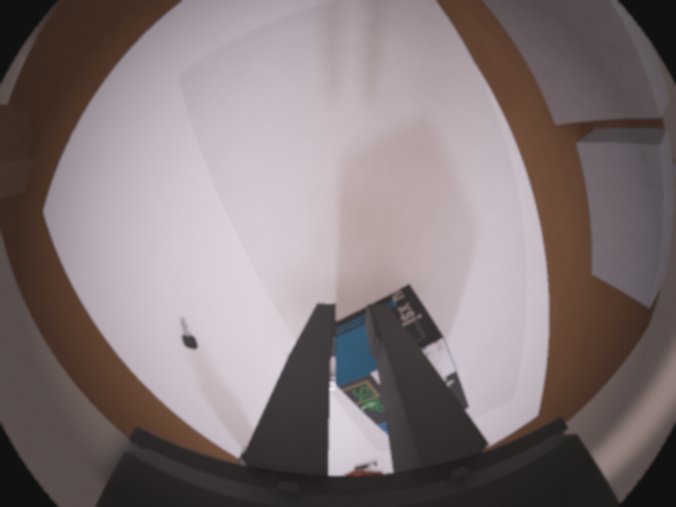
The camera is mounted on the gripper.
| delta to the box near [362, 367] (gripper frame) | 9 millimeters to the right; 44 millimeters down; 4 millimeters forward |
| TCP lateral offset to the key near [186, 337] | 172 millimeters to the left |
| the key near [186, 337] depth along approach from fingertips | 70 millimeters |
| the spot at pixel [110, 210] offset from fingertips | 256 millimeters to the left; 59 millimeters up; 73 millimeters forward |
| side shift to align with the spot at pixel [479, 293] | 131 millimeters to the right |
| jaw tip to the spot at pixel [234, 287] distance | 124 millimeters |
